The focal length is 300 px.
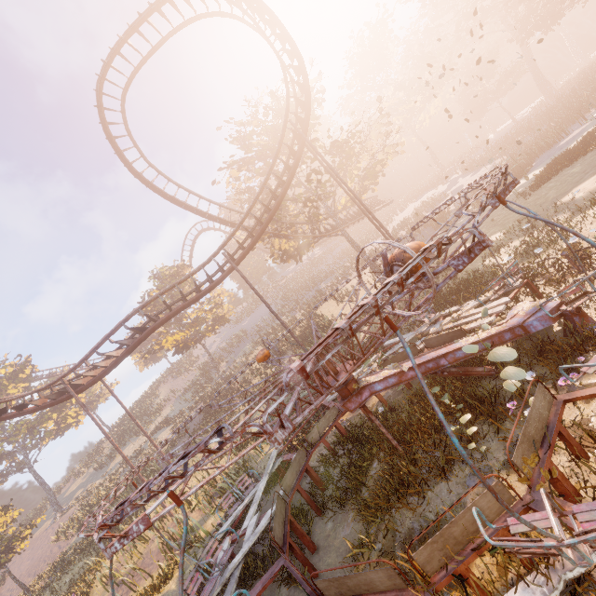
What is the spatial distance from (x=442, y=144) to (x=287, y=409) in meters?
84.9

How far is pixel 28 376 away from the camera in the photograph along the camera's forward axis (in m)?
40.5

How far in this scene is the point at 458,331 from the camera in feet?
27.3

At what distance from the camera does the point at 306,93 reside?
16.4 metres

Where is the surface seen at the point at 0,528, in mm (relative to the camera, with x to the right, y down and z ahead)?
(-22496, 17427, 22531)

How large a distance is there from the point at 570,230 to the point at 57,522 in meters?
50.9

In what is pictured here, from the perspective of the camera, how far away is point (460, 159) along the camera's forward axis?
2020 inches

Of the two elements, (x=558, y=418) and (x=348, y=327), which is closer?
(x=348, y=327)

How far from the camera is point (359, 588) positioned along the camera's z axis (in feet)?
13.7

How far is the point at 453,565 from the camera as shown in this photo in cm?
369

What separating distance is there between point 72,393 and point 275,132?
2224 centimetres

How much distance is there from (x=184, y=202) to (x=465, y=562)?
922 inches

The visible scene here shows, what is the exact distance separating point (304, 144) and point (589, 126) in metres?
22.0

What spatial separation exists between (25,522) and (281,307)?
46647 mm

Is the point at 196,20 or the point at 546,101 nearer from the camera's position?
the point at 196,20

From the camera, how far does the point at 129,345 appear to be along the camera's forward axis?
15.5 metres

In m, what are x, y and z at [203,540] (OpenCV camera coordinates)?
(-3.84, 9.86, 12.11)

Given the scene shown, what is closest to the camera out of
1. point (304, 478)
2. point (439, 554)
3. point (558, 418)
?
point (439, 554)

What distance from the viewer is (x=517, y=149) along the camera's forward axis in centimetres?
3384

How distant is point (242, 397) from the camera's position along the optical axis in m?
28.5

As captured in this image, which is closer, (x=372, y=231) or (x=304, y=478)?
(x=304, y=478)

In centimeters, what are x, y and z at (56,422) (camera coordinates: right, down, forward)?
(-3071, 1580, 3788)

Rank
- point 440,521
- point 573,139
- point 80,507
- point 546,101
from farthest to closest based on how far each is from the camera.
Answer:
1. point 546,101
2. point 80,507
3. point 573,139
4. point 440,521
